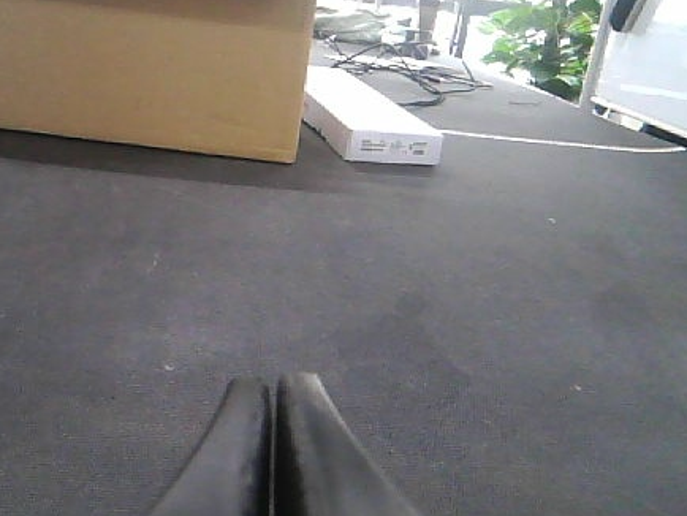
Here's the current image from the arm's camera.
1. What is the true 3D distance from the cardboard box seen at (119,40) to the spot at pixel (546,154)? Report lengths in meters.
0.710 m.
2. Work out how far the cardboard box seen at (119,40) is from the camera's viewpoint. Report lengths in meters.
0.912 m.
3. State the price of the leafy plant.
Can't tell from the photo.
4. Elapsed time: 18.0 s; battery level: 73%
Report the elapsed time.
The elapsed time is 18.0 s.
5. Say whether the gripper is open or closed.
Closed, or nearly so.
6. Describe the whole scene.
A dark, fabric-like surface fills most of the view, with the gripper's fingers at the bottom edge. Toward the back are a large brown cardboard box, a long white box with printing on its end, and a tangle of dark cables. Green leaves and part of a white panel are visible at the upper right.
